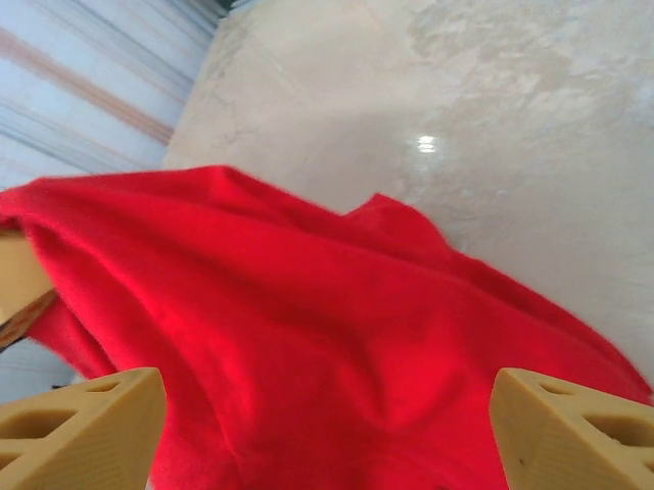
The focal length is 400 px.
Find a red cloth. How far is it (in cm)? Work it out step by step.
Pixel: (337, 337)
Opposite edges: (31, 328), (590, 328)
Span in pixels = 590 - 31 = 559 px
Physical span ~ 27.7 cm
Distance from the camera = focal length * physical span / span in pixels = 400 * 27.7 / 559 = 19.8 cm
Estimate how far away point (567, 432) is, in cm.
6.6
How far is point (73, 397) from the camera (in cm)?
7.6
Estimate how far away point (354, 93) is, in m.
0.42
